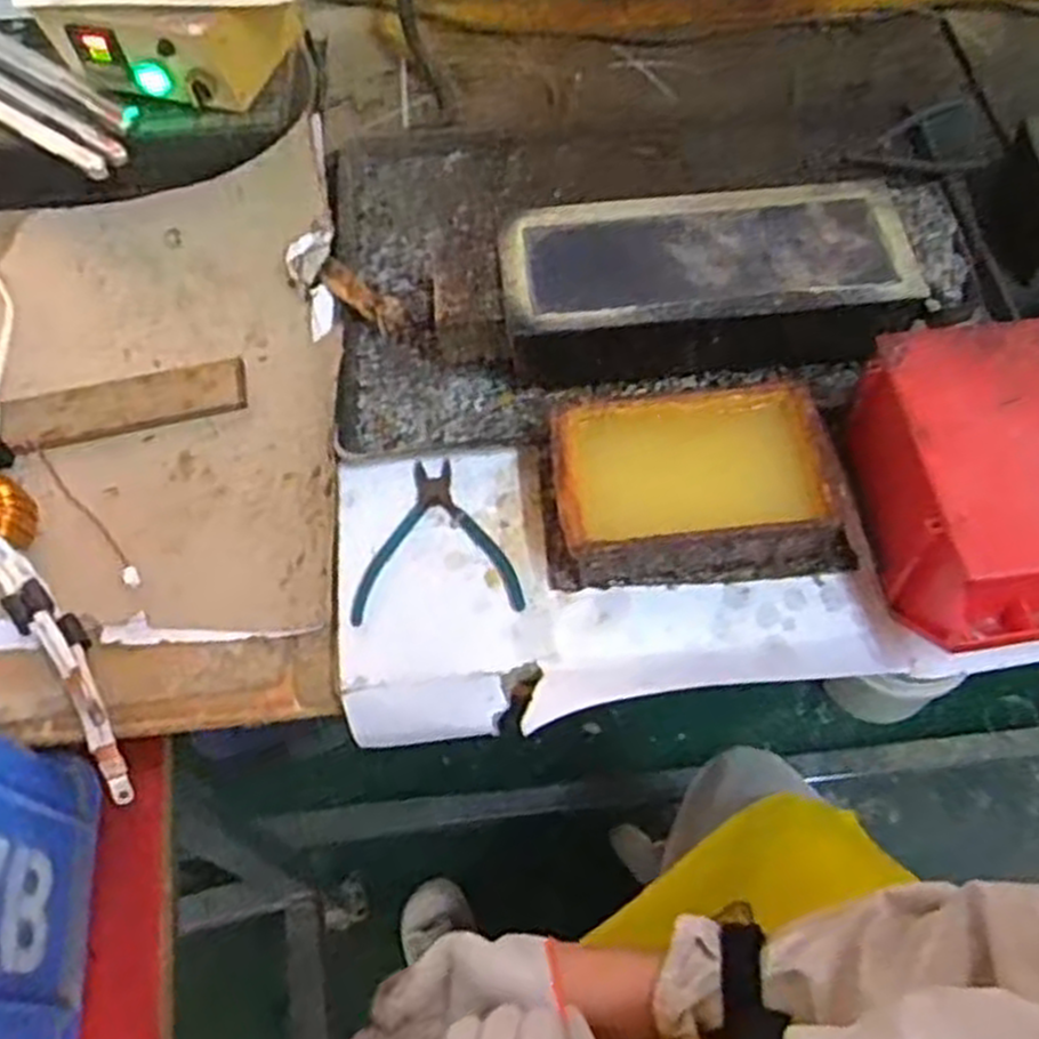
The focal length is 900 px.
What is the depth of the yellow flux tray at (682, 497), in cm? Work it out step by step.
Edges: (553, 502), (842, 474)
Real size ≈ 22.0 cm
Size in the image = √((842 - 553)² + (502 - 474)²) = 290 px
Distance from the camera = focal length × real size / size in the image = 900 × 22.0 / 290 = 68.3 cm
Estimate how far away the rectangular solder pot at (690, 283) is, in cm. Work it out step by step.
Edges: (502, 299), (918, 259)
Real size ≈ 36.1 cm
Size in the image = √((918 - 502)² + (299 - 259)²) = 418 px
Distance from the camera = focal length × real size / size in the image = 900 × 36.1 / 418 = 77.7 cm
